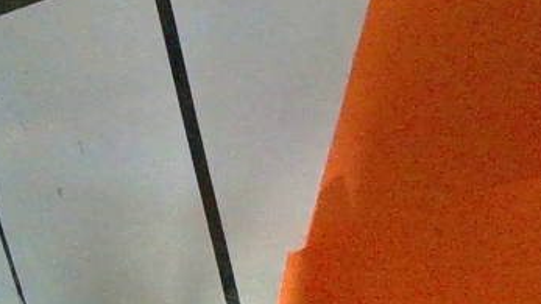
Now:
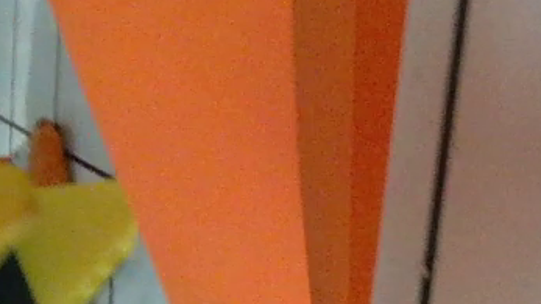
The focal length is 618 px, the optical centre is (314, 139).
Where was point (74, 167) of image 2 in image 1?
out of view
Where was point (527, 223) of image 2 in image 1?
[43, 246]
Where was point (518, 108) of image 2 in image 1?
[3, 150]
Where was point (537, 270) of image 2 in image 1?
[60, 284]
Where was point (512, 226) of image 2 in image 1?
[37, 251]
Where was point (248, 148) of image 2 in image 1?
out of view
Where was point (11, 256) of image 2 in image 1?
out of view
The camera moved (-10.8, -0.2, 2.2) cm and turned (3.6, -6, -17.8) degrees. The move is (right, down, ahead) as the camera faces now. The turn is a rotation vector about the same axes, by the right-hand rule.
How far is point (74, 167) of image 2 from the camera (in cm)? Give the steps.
In image 1: out of view, so can't triangulate
Depth by eye ≈ 35.9 cm
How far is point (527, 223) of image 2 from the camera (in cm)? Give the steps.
In image 1: (43, 246)
Lens distortion: small
Without the rotation = (43, 246) rotated by (-3.6, 6, 17.8) degrees = (90, 205)
Parallax in x = 90 - 527 = -437 px
Pixels from centre = 90 - 314 = -224 px
Depth = (focal length · move right - pixels from centre · move ahead) / parallax = (618 · (-10.8) - (-224) · 2.2) / (-437) = (-6674.4 - (-492.8)) / (-437) = -6181.6 / (-437) = 14.1 cm
